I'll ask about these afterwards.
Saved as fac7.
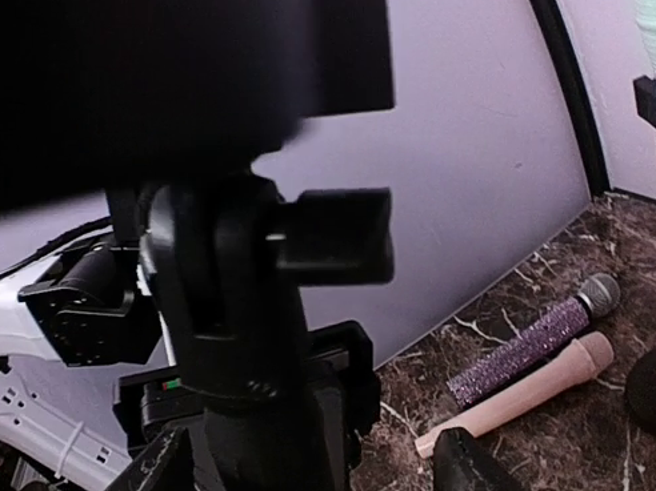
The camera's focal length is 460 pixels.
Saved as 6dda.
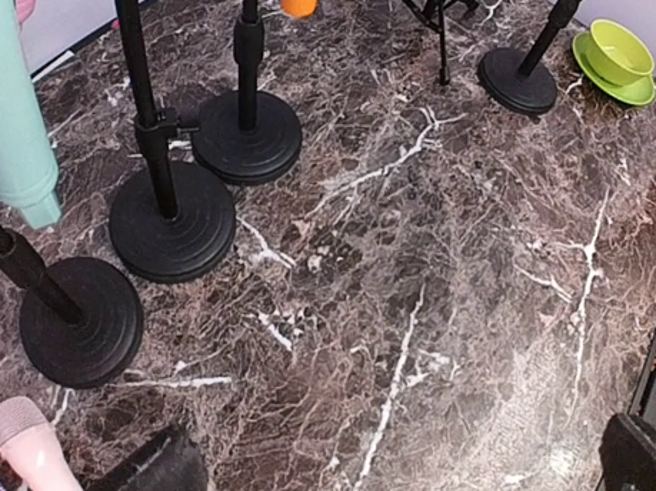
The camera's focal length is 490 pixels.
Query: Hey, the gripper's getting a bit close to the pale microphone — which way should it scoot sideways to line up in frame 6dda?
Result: left
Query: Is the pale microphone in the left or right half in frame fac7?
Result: right
